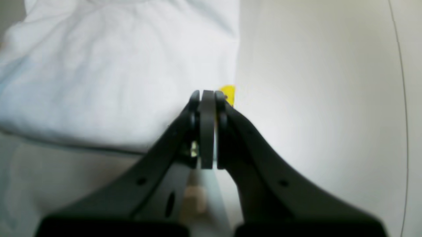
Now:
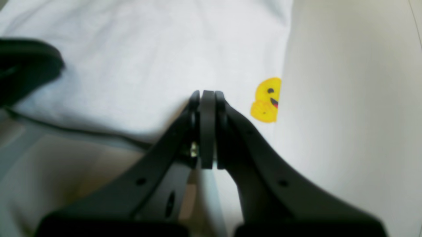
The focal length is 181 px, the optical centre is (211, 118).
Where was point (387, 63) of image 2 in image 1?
[347, 54]
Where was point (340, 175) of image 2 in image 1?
[302, 164]
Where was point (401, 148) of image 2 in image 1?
[360, 133]
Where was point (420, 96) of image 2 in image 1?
[380, 82]
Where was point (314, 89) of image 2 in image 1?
[276, 89]
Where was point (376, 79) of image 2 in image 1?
[336, 71]
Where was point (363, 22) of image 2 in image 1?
[323, 17]
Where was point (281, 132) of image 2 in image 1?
hidden
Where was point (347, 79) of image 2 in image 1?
[308, 76]
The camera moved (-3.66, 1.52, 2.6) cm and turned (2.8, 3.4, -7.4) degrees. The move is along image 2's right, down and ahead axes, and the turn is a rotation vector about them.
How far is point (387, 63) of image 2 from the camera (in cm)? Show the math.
Match in image 1: (347, 54)
Lens distortion: small
Corrected for the turn = (347, 54) rotated by (-2.8, -3.4, 7.4) degrees = (335, 82)
Parallax in x = 335 - 387 = -52 px
Pixels from centre = 335 - 211 = 124 px
Depth = (focal length * move right - pixels from centre * move ahead) / parallax = (181 * (-3.66) - 124 * 2.6) / (-52) = (-662.46 - 322.4) / (-52) = -984.86 / (-52) = 18.9 cm
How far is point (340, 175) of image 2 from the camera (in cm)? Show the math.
Match in image 1: (302, 164)
Lens distortion: small
Corrected for the turn = (302, 164) rotated by (-2.8, -3.4, 7.4) degrees = (283, 183)
Parallax in x = 283 - 340 = -57 px
Pixels from centre = 283 - 211 = 72 px
Depth = (focal length * move right - pixels from centre * move ahead) / parallax = (181 * (-3.66) - 72 * 2.6) / (-57) = (-662.46 - 187.2) / (-57) = -849.66 / (-57) = 14.9 cm
